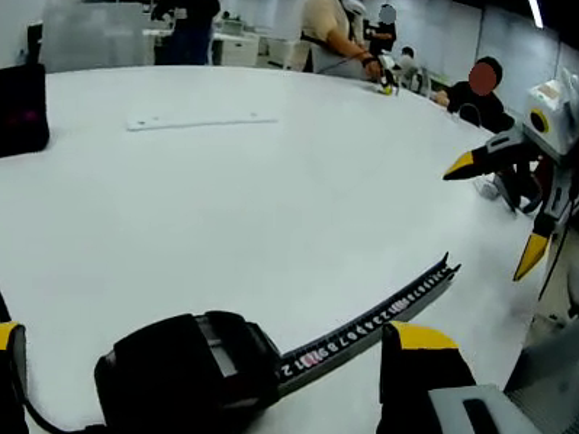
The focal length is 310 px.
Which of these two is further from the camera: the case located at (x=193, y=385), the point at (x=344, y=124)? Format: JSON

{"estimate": "point at (x=344, y=124)"}

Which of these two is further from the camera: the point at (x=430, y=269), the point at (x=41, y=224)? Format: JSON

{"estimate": "point at (x=430, y=269)"}

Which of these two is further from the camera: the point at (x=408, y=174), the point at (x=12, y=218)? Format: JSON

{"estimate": "point at (x=408, y=174)"}

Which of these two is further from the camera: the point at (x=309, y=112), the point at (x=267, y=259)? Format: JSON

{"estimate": "point at (x=309, y=112)"}

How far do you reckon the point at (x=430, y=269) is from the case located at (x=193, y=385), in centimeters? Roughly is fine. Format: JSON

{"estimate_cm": 29}

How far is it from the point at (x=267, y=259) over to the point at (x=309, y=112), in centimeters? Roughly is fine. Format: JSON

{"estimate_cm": 56}

